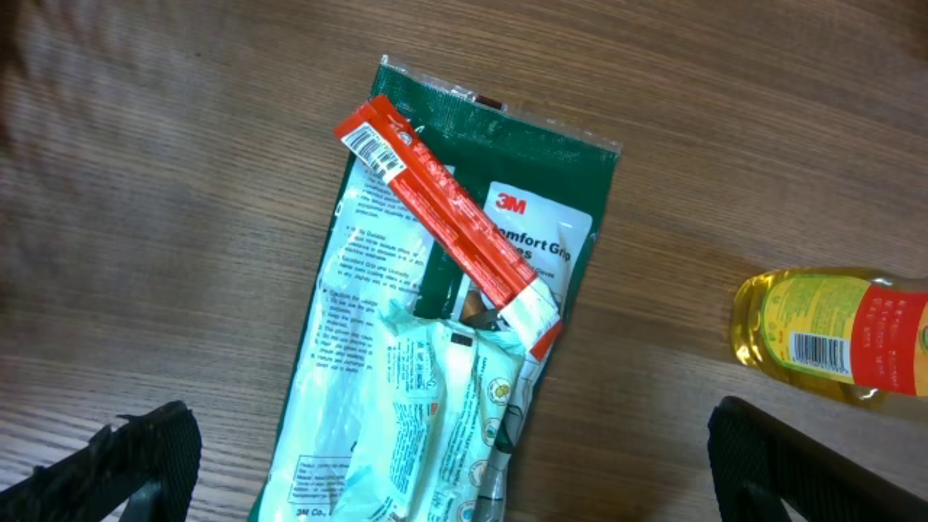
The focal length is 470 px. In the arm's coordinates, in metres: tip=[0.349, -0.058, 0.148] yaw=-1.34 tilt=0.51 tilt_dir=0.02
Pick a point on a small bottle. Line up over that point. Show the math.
Small bottle: at (830, 324)
Going straight down, the gripper lands at: (432, 345)
Gap right in the image ≈ 0.183 m
Gap up in the image ≈ 0.011 m
Image right, in the arm's axes = (cos(yaw), sin(yaw)) = (cos(-1.34), sin(-1.34)) = (0.229, -0.973)
Image up, in the arm's axes = (-sin(yaw), cos(yaw)) = (0.973, 0.229)
Move = gap right * image right + gap up * image up = 0.183 * (0.229, -0.973) + 0.011 * (0.973, 0.229) = (0.053, -0.176) m
Target = tip + move = (0.349, -0.058) + (0.053, -0.176) = (0.402, -0.234) m
Length of the move = sqrt(0.053^2 + (-0.176)^2) = 0.184 m
Already lined up (within 0.02 m)? 0.184 >= 0.02, so no
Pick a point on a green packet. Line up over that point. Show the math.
Green packet: at (532, 167)
Going straight down, the gripper lands at: (432, 345)
Gap right in the image ≈ 0.056 m
Gap up in the image ≈ 0.093 m
Image right, in the arm's axes = (cos(yaw), sin(yaw)) = (cos(-1.34), sin(-1.34)) = (0.229, -0.973)
Image up, in the arm's axes = (-sin(yaw), cos(yaw)) = (0.973, 0.229)
Move = gap right * image right + gap up * image up = 0.056 * (0.229, -0.973) + 0.093 * (0.973, 0.229) = (0.103, -0.033) m
Target = tip + move = (0.349, -0.058) + (0.103, -0.033) = (0.452, -0.091) m
Length of the move = sqrt(0.103^2 + (-0.033)^2) = 0.108 m
Already lined up (within 0.02 m)? 0.108 >= 0.02, so no
